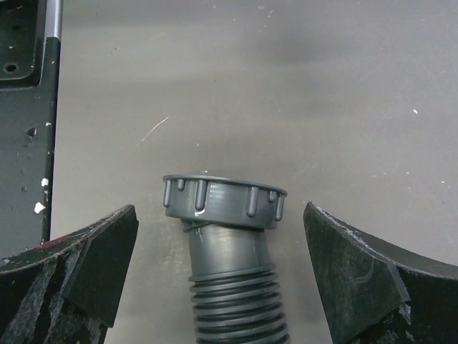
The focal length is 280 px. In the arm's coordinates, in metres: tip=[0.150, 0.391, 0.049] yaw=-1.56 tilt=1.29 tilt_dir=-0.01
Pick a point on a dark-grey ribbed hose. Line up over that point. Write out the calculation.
Dark-grey ribbed hose: pixel (225, 213)
Spot straight below the gripper: (221, 212)
Error right in the image ≈ 0.000 m
Error up in the image ≈ -0.007 m
Image right, in the arm's axes = (cos(yaw), sin(yaw)) = (cos(-1.56), sin(-1.56)) = (0.011, -1.000)
Image up, in the arm's axes = (-sin(yaw), cos(yaw)) = (1.000, 0.011)
Move = error right * image right + error up * image up = 0.000 * (0.011, -1.000) + (-0.007) * (1.000, 0.011) = (-0.007, 0.000) m
New position = tip + move = (0.150, 0.391) + (-0.007, 0.000) = (0.143, 0.391) m
Length of the move = sqrt((-0.007)^2 + 0.000^2) = 0.007 m
Already lined up (within 0.02 m)? 0.007 < 0.02, so yes
